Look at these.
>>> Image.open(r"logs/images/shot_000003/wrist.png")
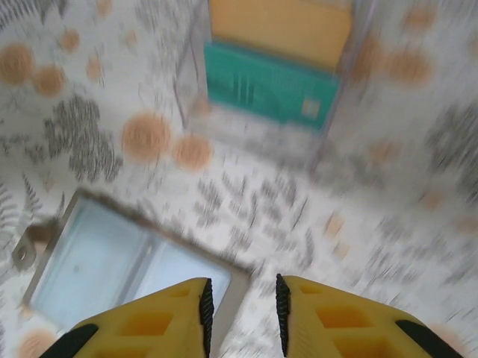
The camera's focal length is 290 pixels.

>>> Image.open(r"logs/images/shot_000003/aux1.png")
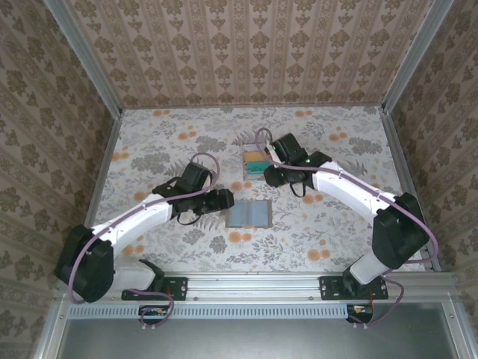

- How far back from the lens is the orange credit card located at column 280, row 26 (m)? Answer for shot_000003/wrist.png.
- 0.176 m
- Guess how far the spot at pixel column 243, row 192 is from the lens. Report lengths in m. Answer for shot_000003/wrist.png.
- 0.221 m
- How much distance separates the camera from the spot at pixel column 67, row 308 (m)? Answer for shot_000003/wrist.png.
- 0.221 m
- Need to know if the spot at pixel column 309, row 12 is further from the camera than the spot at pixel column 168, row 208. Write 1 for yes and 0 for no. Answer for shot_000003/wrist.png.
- 0
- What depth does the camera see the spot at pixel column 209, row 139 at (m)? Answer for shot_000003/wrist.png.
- 0.228 m
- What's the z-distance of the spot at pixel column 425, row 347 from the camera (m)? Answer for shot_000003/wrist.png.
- 0.054 m
